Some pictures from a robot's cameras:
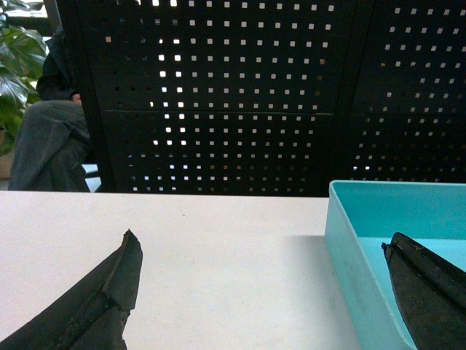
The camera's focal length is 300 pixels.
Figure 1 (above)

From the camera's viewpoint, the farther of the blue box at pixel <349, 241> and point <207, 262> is point <207, 262>.
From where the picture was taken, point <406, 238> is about 0.096 m away.
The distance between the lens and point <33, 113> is 1.046 m.
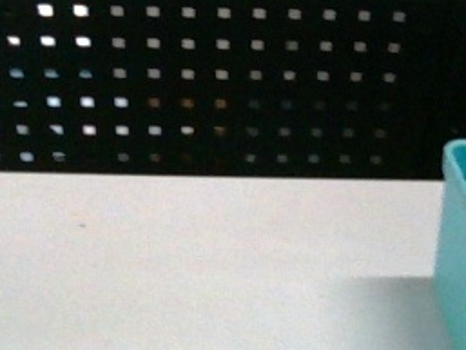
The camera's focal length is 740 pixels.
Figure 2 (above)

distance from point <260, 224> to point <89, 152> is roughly 0.384 m
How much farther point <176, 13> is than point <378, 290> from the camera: 0.293 m.
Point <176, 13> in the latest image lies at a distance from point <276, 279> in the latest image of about 0.382 m.
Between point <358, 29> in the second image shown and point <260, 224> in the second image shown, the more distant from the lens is point <358, 29> in the second image shown.
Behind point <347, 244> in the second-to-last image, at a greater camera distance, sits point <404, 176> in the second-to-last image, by 0.495 m.
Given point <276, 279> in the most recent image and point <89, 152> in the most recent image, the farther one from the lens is point <89, 152> in the most recent image.
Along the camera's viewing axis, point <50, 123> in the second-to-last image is 1.057 m out.
